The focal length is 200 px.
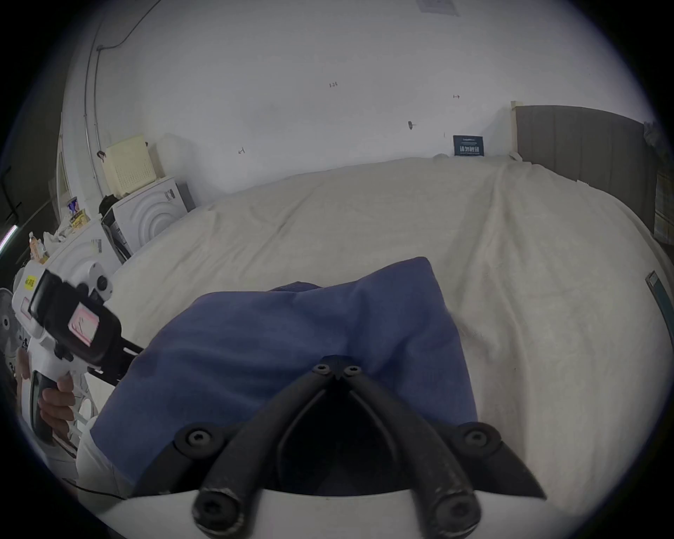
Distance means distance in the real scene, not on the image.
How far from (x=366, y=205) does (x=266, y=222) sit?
0.670ft

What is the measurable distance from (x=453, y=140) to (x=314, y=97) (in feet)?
2.475

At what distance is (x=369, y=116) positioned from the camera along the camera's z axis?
2.641ft

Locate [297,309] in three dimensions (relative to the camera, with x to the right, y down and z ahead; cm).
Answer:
(-3.0, 3.0, 14.6)

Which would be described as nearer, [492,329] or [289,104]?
[492,329]

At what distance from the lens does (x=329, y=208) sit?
36.8cm

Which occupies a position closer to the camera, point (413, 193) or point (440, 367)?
point (440, 367)

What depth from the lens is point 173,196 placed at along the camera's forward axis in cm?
106.6

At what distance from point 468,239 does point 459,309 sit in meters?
0.113

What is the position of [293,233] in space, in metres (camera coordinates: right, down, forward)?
(-0.068, -0.058, 0.310)

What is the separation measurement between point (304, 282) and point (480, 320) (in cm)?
16.6

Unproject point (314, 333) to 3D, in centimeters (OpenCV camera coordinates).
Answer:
(-1.6, 4.3, 13.1)

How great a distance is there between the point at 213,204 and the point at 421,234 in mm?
1087

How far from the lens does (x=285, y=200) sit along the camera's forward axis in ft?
1.647

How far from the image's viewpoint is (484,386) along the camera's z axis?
0.084m

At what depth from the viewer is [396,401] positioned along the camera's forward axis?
0.062 meters

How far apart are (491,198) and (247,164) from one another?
1275mm

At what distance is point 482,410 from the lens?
0.074 meters

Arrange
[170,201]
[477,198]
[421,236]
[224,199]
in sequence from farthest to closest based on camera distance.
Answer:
1. [170,201]
2. [224,199]
3. [477,198]
4. [421,236]

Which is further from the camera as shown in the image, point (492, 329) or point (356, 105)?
point (356, 105)

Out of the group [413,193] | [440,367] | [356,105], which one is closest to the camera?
[440,367]

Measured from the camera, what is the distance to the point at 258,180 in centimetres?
112.4

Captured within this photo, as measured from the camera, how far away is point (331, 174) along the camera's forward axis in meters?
0.728
